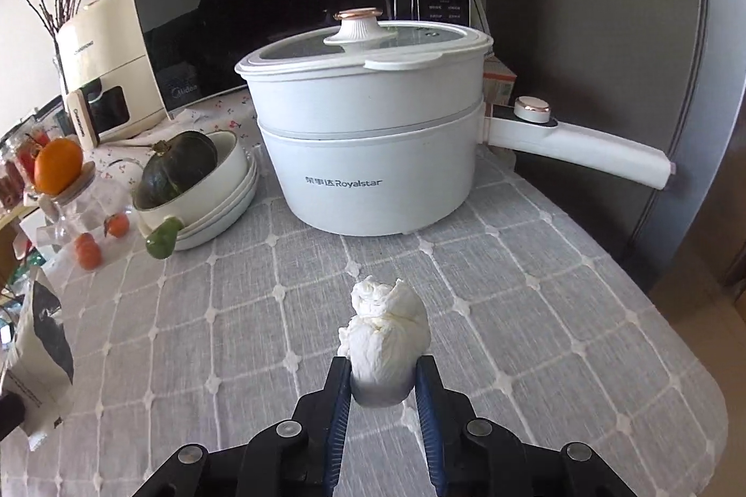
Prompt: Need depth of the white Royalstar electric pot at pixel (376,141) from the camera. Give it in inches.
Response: 9.1 inches.

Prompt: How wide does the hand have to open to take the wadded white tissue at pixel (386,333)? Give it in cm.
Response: 3.3 centimeters.

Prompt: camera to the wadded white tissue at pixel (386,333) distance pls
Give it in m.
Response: 0.110 meters.

